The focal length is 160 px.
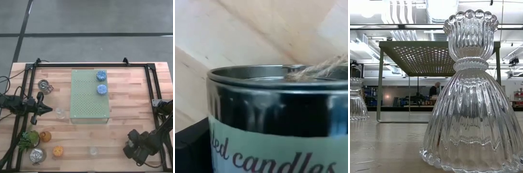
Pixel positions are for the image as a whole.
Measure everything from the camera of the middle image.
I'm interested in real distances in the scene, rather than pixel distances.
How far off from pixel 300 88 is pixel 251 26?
72 mm

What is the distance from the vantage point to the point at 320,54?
0.321 feet

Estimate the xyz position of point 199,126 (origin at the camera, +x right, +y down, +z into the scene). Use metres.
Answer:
(-0.029, 0.019, 0.077)

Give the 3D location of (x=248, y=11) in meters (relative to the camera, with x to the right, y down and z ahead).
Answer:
(-0.008, -0.049, 0.103)

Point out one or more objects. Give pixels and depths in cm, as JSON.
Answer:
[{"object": "shiny silver candle tin", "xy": [298, 119], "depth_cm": 4.8}]

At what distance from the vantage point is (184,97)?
4.97 inches

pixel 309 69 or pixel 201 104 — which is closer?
pixel 309 69

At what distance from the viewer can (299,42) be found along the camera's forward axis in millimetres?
99

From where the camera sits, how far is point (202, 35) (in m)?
0.11

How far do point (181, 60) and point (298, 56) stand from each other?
0.278ft

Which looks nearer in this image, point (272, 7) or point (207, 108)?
point (272, 7)

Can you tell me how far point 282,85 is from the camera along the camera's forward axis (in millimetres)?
48

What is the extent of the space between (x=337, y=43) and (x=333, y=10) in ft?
0.07

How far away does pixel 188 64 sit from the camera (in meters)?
0.12

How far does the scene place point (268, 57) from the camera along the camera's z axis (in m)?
0.11

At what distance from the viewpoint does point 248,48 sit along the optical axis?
0.11 m
